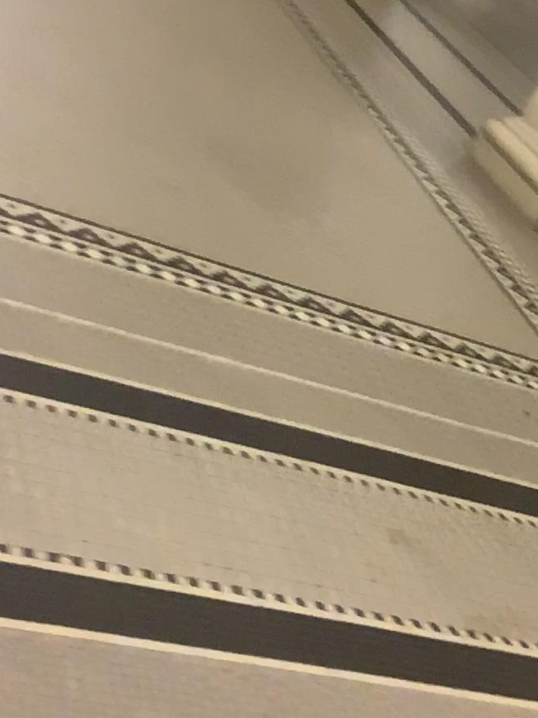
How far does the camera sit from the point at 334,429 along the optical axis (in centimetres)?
290

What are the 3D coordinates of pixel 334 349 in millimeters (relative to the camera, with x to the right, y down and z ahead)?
(161, -26, 3255)

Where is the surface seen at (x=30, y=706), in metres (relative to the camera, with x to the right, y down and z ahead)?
(-0.31, 0.46, 1.80)

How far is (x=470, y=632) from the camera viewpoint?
246 cm

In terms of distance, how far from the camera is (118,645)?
1997 millimetres

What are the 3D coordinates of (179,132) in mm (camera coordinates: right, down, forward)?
(-282, -715, 4134)

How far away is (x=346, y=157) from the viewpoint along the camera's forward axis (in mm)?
4732

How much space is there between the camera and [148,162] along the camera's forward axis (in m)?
3.77

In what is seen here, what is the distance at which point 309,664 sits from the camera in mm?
2174

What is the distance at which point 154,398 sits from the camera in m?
2.66

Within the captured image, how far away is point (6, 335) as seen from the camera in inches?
102

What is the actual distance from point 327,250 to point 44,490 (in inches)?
71.1

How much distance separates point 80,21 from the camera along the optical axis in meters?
4.67
